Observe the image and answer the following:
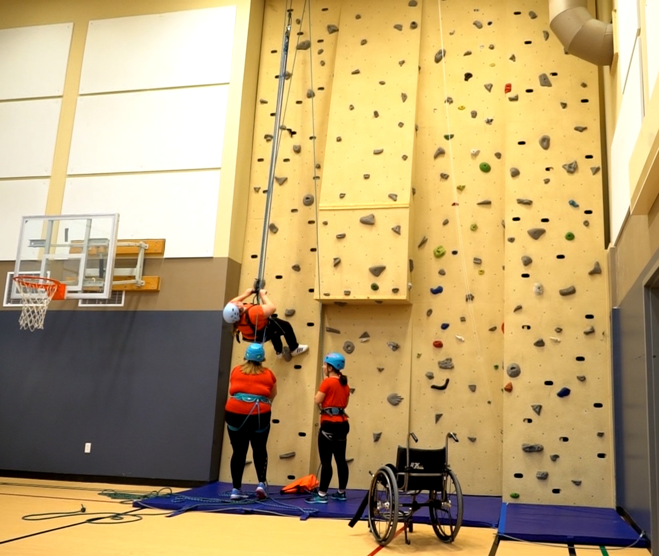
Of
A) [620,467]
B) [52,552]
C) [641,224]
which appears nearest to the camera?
[52,552]

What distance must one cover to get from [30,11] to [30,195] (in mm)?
2331

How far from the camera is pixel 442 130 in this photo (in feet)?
22.9

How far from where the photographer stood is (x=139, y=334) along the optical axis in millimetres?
6941

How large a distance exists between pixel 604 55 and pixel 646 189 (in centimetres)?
270

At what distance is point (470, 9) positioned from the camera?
7.21 metres

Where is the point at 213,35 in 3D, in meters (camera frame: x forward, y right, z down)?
(7.48, -1.26, -2.63)

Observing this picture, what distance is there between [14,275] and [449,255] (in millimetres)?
4213

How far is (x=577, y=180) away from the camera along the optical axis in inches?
248

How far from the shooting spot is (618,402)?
5512 mm

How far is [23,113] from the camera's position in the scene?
7867 millimetres

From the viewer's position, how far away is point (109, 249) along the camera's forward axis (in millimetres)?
6562

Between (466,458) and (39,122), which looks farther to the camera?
(39,122)

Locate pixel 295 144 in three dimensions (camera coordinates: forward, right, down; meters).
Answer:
(7.33, -0.36, -1.42)

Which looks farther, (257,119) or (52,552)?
(257,119)

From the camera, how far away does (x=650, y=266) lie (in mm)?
4059

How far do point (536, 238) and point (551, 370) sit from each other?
1206 mm

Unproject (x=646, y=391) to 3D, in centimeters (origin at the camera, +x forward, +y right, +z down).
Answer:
(421, 194, 70)

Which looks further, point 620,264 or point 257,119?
point 257,119

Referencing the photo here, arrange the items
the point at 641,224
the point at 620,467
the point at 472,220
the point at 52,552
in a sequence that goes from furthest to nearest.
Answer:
1. the point at 472,220
2. the point at 620,467
3. the point at 641,224
4. the point at 52,552

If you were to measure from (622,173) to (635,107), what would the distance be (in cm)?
76

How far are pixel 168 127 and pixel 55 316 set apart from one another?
2322 mm

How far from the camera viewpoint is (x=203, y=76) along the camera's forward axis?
24.3ft
